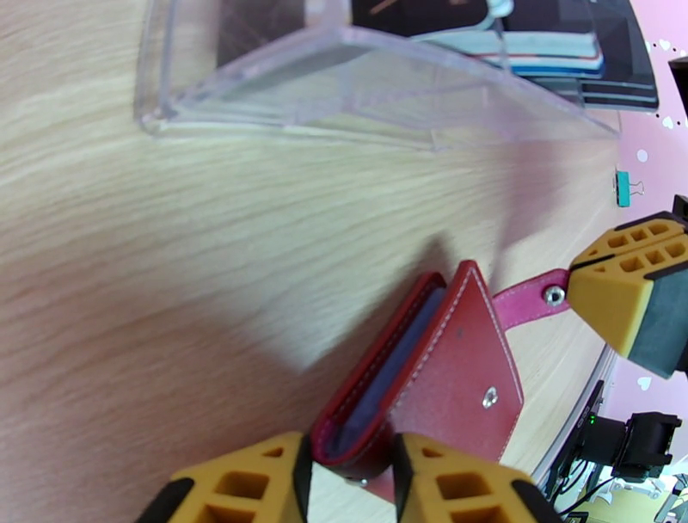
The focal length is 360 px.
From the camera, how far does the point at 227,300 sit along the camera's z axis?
0.078 metres

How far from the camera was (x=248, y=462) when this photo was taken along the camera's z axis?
7.1 cm

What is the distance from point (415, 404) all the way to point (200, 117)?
9.3 centimetres

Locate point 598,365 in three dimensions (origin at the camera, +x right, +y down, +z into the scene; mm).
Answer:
(343, 132, 385)

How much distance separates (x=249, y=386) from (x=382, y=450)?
0.131 ft

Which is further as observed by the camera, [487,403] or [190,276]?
[487,403]

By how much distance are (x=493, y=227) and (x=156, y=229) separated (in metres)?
0.130

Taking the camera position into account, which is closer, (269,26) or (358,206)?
(269,26)

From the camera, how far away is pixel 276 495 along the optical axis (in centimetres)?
6.0

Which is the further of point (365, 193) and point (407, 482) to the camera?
point (365, 193)

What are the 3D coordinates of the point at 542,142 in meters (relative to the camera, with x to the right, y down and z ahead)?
(0.117, -0.075, 0.182)

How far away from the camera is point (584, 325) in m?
0.285

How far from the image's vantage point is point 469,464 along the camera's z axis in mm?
70

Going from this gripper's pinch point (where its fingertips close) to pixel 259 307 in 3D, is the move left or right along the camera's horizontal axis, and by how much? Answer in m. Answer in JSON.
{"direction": "left", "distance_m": 0.023}

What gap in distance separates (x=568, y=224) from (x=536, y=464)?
0.697 feet

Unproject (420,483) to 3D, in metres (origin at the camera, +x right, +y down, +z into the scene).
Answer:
(0.015, 0.045, 0.065)

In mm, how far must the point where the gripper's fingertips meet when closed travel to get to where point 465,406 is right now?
48

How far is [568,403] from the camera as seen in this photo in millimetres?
290

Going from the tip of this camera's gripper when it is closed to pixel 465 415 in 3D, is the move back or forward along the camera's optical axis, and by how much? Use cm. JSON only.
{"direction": "forward", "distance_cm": 2.8}

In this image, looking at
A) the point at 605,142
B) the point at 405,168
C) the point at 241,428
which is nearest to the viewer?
the point at 241,428

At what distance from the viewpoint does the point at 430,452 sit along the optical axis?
7.8 centimetres

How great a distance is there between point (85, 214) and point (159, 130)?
23mm

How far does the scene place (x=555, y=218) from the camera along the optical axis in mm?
201

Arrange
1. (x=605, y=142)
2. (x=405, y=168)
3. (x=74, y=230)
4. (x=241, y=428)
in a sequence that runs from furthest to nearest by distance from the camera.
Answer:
1. (x=605, y=142)
2. (x=405, y=168)
3. (x=241, y=428)
4. (x=74, y=230)

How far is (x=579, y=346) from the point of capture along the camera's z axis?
0.280m

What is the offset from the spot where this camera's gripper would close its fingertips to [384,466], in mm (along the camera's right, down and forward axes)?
(9, 8, 2)

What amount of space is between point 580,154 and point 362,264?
0.837 ft
